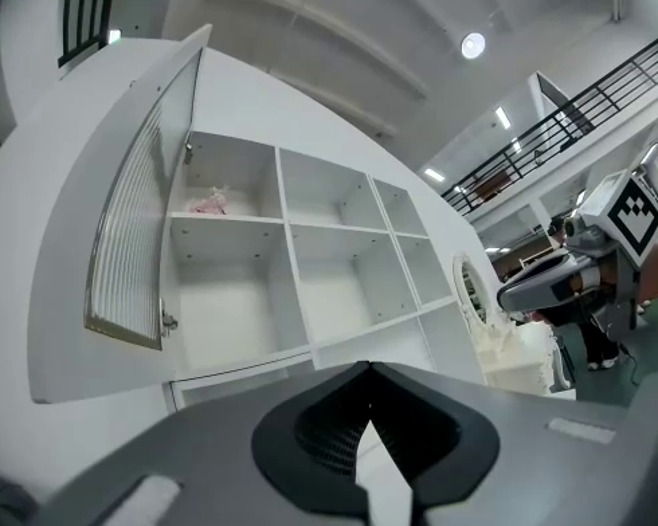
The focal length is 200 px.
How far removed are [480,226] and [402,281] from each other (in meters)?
3.96

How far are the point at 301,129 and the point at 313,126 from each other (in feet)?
0.48

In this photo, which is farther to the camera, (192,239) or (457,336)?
(457,336)

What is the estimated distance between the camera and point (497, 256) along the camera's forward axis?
18.423 feet

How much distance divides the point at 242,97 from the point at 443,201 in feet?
6.74

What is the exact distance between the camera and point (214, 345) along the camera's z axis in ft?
1.70

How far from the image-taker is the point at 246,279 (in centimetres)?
63.7

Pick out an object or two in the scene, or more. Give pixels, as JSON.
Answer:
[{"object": "door", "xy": [137, 238]}]

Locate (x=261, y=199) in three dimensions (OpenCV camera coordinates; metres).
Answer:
(-0.252, -0.232, 0.730)

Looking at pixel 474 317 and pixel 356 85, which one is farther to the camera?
pixel 356 85

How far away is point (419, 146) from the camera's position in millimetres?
4342

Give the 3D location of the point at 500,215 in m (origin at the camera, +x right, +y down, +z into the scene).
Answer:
(3.234, -0.958, 2.987)

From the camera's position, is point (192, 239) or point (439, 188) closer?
point (192, 239)

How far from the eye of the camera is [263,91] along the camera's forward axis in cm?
117.8

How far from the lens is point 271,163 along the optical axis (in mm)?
637

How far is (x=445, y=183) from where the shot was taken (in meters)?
5.06

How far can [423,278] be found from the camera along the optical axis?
880 millimetres

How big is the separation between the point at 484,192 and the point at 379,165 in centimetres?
350.9
